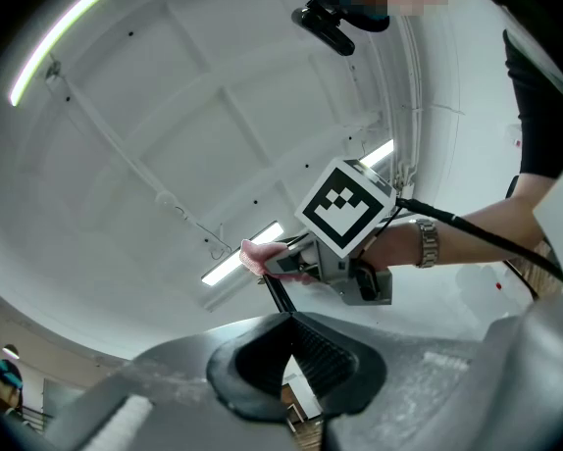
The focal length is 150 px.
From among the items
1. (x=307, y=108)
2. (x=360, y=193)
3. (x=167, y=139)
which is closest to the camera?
(x=360, y=193)

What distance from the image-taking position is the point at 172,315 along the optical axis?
1.824 m

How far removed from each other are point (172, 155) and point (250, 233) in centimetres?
163.7

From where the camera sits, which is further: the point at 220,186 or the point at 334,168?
the point at 220,186

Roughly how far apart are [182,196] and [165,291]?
5.345 ft

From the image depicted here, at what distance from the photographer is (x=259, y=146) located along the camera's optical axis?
6.357ft

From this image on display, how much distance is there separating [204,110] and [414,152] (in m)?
3.557

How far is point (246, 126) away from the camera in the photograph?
174.5 centimetres

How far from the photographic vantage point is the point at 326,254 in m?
0.153

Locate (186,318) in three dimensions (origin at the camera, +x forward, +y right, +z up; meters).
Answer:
(2.031, -1.648, -1.556)

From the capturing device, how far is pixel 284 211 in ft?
8.492

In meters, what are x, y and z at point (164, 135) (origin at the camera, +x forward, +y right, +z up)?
(1.382, -1.388, 1.085)

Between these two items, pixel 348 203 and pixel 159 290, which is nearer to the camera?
pixel 348 203

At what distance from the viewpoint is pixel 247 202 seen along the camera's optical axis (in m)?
2.234

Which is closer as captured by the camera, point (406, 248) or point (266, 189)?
point (406, 248)

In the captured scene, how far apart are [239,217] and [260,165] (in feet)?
2.781

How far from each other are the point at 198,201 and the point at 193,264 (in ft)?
3.530

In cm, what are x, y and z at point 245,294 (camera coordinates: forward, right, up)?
(287.4, -76.2, -144.1)

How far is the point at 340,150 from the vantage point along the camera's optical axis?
2.471 meters

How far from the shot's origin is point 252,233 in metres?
2.532

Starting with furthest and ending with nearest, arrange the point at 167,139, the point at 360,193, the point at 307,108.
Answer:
the point at 307,108
the point at 167,139
the point at 360,193

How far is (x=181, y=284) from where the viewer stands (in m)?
2.318

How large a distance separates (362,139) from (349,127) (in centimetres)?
47.3
